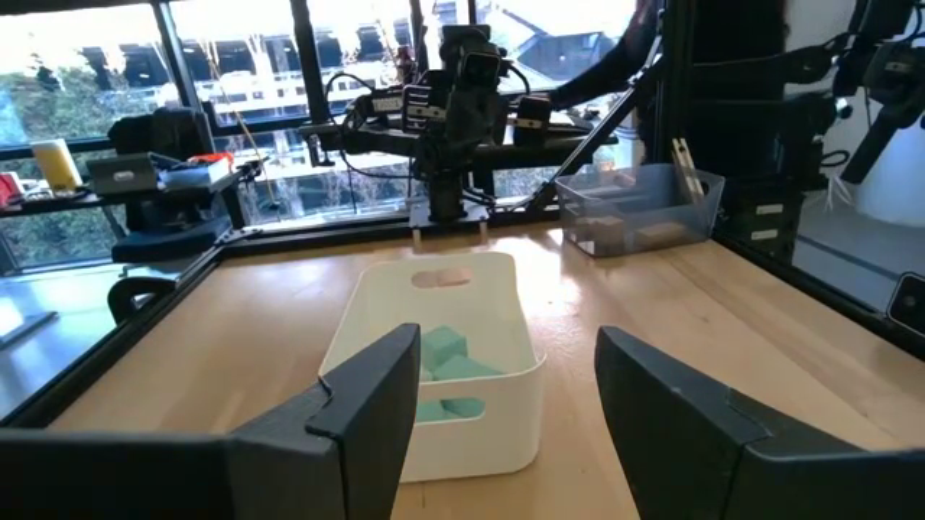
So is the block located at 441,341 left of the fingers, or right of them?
Left

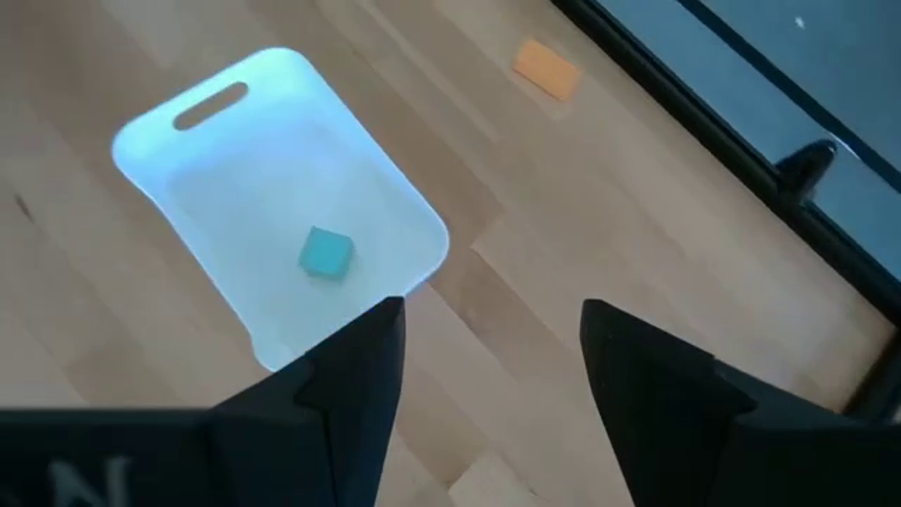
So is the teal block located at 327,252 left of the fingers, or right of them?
Left

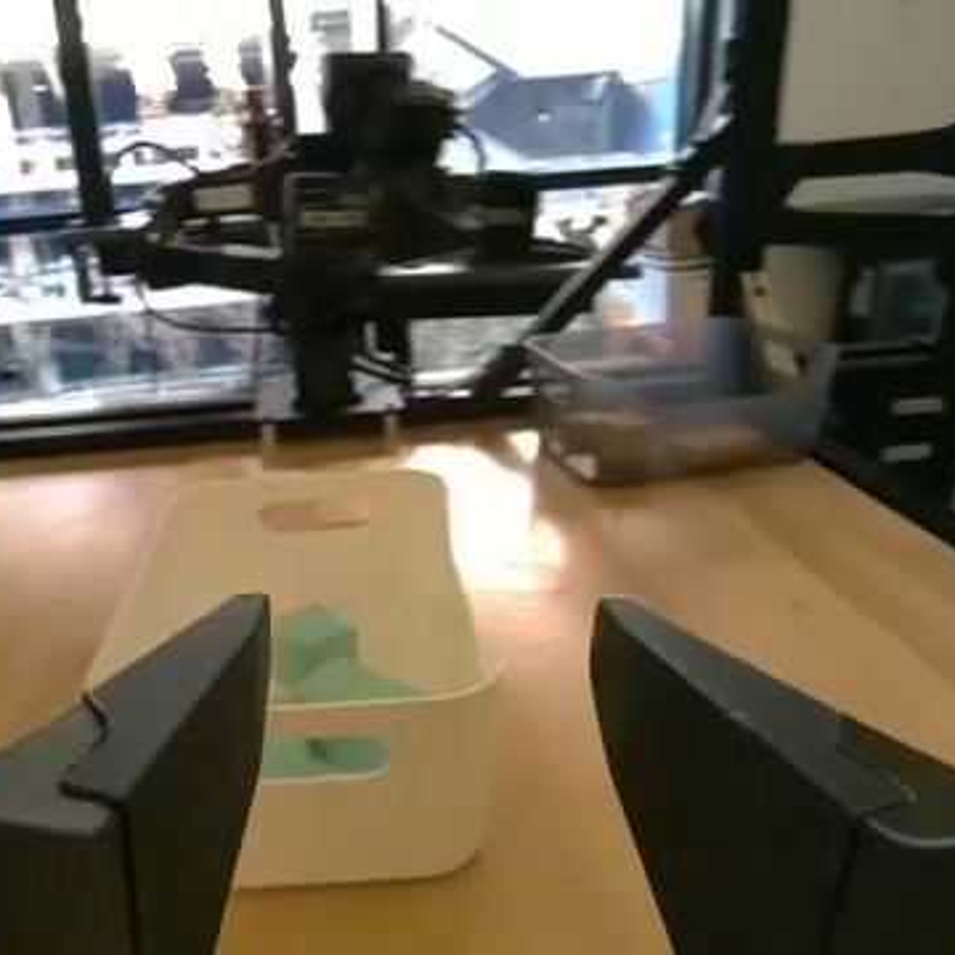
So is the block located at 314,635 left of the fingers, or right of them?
Left

